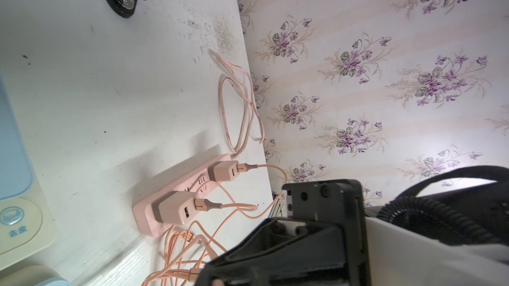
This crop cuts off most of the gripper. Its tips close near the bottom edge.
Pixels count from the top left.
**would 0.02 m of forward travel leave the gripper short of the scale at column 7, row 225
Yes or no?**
yes

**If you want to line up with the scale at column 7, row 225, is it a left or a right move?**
left

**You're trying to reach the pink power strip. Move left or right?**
left

